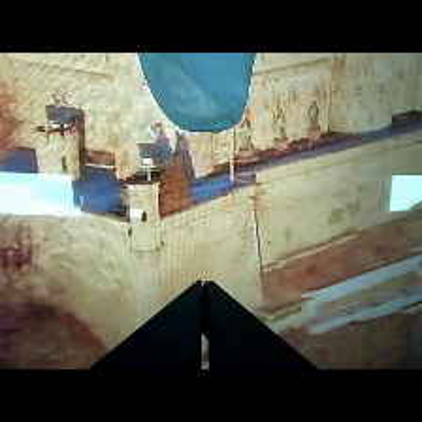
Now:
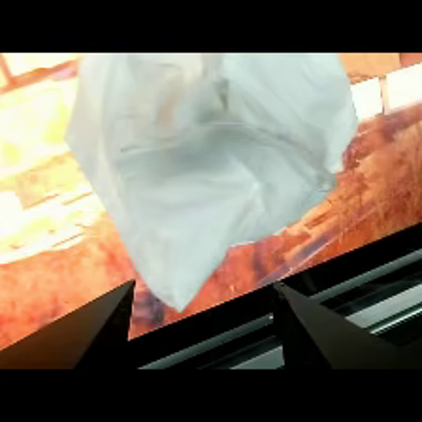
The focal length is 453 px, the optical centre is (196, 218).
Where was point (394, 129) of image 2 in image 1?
out of view
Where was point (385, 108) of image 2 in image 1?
out of view
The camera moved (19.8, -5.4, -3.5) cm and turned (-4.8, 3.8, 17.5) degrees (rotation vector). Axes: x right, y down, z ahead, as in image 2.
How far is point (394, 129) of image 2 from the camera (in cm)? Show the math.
Same point in image 1: out of view, so can't triangulate
Depth ≈ 50.3 cm
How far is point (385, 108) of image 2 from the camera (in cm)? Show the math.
Same point in image 1: out of view, so can't triangulate
Depth ≈ 49.2 cm
